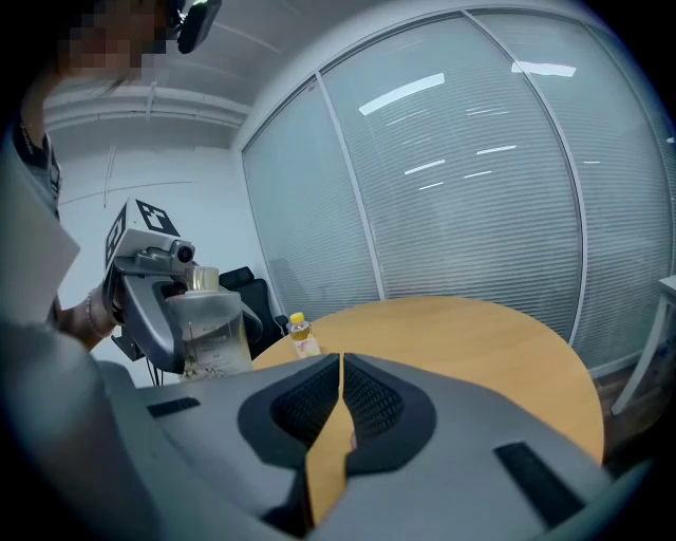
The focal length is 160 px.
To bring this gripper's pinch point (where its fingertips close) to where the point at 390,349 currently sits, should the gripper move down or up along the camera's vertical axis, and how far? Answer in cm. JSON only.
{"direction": "down", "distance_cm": 17.6}

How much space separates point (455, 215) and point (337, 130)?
0.80 m

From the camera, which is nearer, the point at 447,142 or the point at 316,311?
the point at 447,142

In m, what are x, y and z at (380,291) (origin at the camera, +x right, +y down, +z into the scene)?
(0.232, 0.100, 0.893)

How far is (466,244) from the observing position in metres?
0.61

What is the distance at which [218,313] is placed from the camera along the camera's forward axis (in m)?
0.10

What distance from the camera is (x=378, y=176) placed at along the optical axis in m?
0.74

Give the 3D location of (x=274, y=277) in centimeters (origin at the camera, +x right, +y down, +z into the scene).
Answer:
(-63.7, 3.7, 147.7)

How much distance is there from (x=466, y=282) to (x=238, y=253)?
1898mm

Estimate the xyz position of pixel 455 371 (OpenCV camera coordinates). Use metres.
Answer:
(0.266, 0.225, 0.285)

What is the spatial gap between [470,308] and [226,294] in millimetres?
722

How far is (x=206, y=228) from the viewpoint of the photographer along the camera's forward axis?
4.156 ft

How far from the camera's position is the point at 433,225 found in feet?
2.19

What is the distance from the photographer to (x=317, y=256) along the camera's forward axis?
43.38 inches

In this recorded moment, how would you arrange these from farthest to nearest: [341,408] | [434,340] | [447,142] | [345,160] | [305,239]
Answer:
[305,239] → [345,160] → [447,142] → [434,340] → [341,408]

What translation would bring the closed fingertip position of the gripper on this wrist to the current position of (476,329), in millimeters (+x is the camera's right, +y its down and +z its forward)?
(427, 117, 281)

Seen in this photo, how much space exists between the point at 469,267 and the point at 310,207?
0.99 meters

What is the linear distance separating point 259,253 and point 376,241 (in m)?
1.19

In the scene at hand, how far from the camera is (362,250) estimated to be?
2.969 ft

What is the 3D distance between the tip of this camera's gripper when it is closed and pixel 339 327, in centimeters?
60.6

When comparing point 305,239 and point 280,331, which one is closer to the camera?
point 305,239

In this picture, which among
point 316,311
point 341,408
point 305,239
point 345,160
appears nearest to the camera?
point 341,408

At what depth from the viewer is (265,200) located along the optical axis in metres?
1.27

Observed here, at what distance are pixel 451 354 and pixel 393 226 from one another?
0.62 m

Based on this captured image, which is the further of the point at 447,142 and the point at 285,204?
the point at 285,204

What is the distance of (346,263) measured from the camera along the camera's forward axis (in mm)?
985

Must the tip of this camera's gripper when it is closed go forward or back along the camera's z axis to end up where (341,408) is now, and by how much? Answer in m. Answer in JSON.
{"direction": "forward", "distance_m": 0.181}
